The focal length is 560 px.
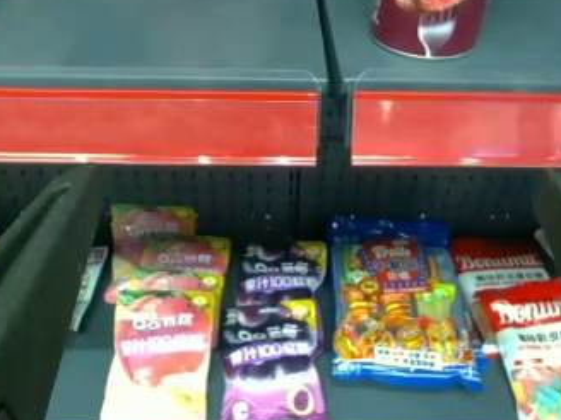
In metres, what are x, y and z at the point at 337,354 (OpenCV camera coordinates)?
(0.063, 0.160, 0.625)

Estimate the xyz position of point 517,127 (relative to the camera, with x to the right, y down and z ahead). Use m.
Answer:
(0.130, -0.046, 0.309)

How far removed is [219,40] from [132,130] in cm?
8.1

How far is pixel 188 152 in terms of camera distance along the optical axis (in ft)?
1.01

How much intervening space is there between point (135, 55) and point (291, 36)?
0.312ft

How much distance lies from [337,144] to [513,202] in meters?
0.55

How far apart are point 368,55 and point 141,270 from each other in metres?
0.46

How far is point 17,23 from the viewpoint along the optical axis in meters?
0.36

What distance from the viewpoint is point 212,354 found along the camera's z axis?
25.57 inches

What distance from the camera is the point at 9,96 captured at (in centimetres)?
30.6

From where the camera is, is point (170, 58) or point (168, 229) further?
point (168, 229)

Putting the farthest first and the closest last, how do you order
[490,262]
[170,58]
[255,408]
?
1. [490,262]
2. [255,408]
3. [170,58]

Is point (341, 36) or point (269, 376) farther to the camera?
point (269, 376)

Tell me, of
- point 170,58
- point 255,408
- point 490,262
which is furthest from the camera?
point 490,262

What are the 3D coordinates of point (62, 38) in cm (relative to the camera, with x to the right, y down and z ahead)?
(-13.1, -10.4, 33.8)

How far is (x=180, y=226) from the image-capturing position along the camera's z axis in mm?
762

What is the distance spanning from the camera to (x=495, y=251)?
76.4cm

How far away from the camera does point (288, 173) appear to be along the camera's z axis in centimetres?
74.4

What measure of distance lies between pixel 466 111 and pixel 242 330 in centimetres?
43.1

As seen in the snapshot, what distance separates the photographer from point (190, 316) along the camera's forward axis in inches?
25.38

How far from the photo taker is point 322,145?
0.32 metres

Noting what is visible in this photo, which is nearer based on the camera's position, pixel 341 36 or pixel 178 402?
pixel 341 36

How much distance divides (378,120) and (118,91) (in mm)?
141
